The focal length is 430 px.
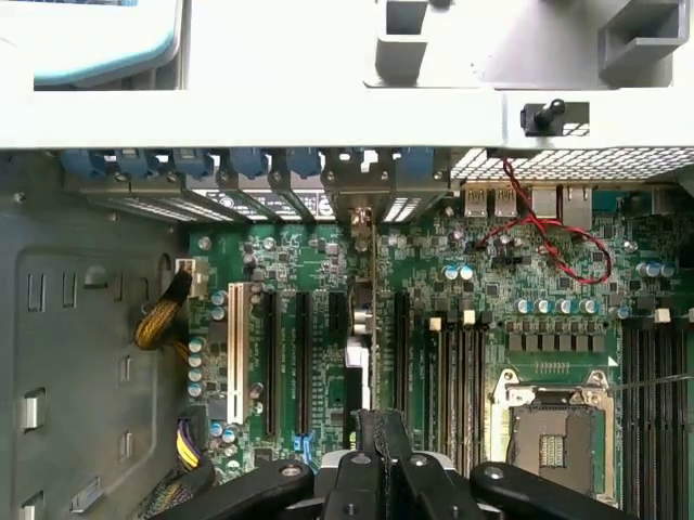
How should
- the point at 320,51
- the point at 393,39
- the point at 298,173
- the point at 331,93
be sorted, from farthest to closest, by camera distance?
the point at 320,51 > the point at 393,39 > the point at 298,173 > the point at 331,93

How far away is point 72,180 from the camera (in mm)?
165

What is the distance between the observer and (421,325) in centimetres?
27.1

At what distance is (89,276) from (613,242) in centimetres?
29.5

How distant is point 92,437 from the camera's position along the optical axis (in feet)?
0.616

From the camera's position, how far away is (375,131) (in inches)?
4.77

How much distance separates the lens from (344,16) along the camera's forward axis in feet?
0.971

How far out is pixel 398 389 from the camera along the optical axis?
267mm

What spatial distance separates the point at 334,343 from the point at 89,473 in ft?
0.468

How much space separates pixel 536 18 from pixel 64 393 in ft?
1.142

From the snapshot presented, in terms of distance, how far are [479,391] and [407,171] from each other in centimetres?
17.1

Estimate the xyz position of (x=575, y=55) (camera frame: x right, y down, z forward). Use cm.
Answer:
(15.5, -14.2, 28.6)

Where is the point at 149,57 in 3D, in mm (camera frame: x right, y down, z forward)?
(-123, -130, 264)

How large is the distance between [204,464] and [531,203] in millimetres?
230

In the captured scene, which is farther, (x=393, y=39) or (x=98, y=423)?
(x=393, y=39)

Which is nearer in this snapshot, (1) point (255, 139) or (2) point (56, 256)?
(1) point (255, 139)

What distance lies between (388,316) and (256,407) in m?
0.103

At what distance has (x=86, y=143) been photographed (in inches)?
4.81

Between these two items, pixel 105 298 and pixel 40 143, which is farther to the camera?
pixel 105 298

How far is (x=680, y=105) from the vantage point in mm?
119

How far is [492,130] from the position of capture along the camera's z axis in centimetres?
12.1

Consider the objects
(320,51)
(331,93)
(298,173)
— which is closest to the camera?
(331,93)

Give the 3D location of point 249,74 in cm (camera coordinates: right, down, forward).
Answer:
(-6.7, -13.3, 29.5)
